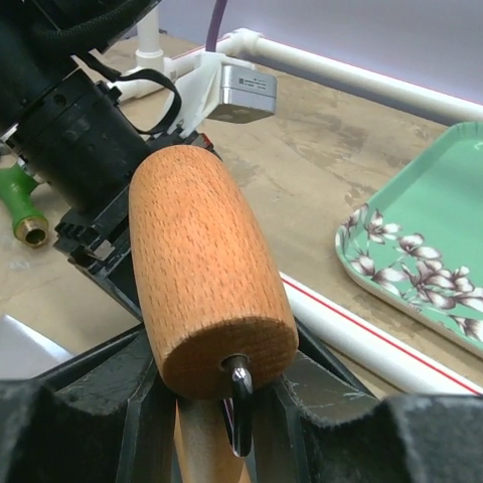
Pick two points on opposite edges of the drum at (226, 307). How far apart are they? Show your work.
Actual size ≈ 2.8 cm
Endpoints: (146, 328), (285, 293)
Apparent size = √((285 − 146)² + (328 − 293)²) = 143 px
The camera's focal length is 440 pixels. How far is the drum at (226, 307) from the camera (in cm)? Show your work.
Depth = focal length × actual size / apparent size = 440 × 2.8 / 143 = 8.6 cm
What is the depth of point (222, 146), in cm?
47.1
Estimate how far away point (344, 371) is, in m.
0.249
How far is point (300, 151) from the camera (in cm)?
46.6
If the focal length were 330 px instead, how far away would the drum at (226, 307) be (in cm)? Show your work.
Depth = focal length × actual size / apparent size = 330 × 2.8 / 143 = 6.5 cm
